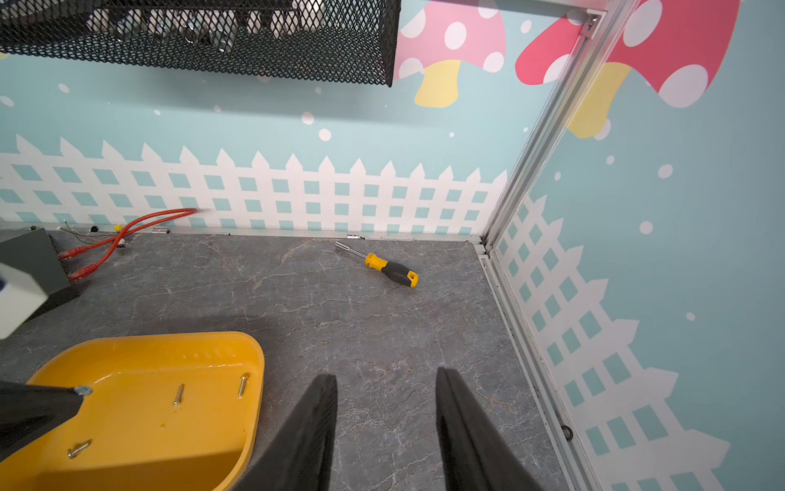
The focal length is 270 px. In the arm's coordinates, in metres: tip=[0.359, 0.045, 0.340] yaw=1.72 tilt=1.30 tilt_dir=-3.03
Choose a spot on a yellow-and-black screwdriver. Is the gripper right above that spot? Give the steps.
Yellow-and-black screwdriver: at (396, 271)
Going straight down, the gripper lands: below the image
Offset right in the image ≈ 0.052 m
Offset up in the image ≈ 0.313 m
Image right, in the arm's axes = (cos(yaw), sin(yaw)) = (cos(1.72), sin(1.72)) = (-0.149, 0.989)
Image up, in the arm's axes = (-sin(yaw), cos(yaw)) = (-0.989, -0.149)
Move = offset right × image right + offset up × image up = 0.052 × (-0.149, 0.989) + 0.313 × (-0.989, -0.149) = (-0.317, 0.005) m
Target = tip + move = (0.359, 0.045) + (-0.317, 0.005) = (0.042, 0.050) m
Length of the move = √((-0.317)² + 0.005²) = 0.317 m
Lined up (within 0.02 m)? 0.317 ≥ 0.02, so no
